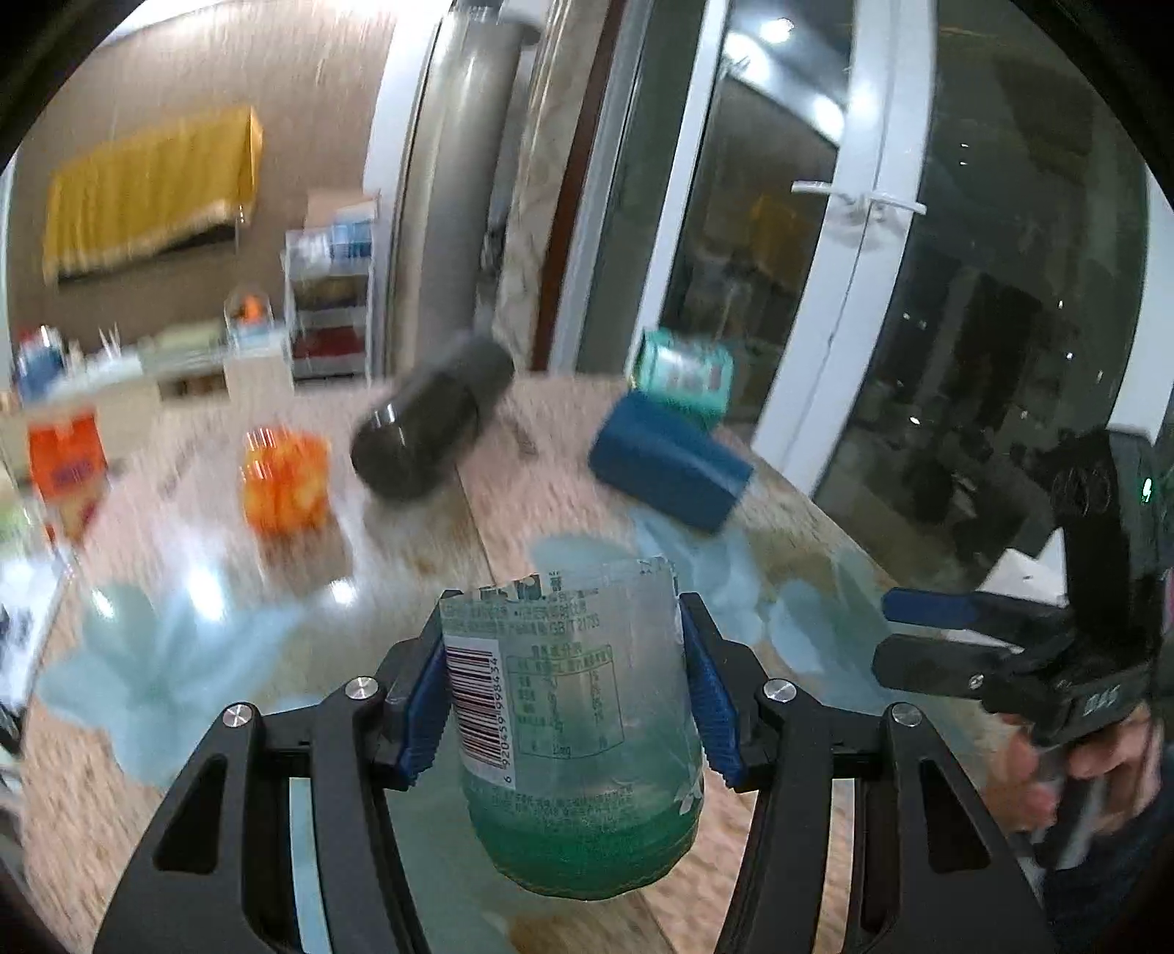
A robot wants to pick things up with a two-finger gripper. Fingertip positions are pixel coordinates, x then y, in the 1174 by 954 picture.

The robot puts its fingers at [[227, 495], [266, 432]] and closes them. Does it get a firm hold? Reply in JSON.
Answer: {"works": false, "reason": "slips"}

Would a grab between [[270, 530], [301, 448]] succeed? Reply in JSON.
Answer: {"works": true}

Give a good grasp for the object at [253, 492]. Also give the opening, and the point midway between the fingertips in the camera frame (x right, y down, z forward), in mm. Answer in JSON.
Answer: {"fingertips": [[230, 485], [357, 484]], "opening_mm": 88, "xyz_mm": [-175, -3, 234]}

